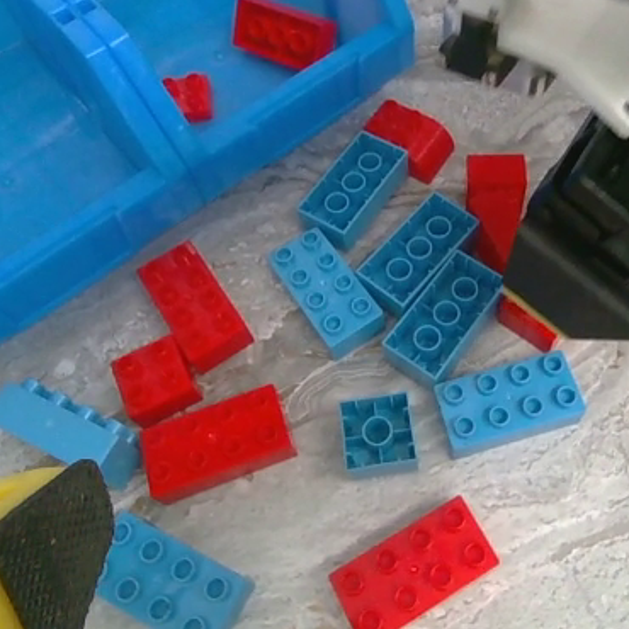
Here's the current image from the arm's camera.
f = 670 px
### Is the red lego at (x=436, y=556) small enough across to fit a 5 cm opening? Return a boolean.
true

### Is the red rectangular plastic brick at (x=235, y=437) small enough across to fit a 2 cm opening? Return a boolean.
false

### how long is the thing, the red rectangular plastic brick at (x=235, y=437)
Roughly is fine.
approx. 6 cm

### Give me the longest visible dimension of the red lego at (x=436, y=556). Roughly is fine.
approx. 6 cm

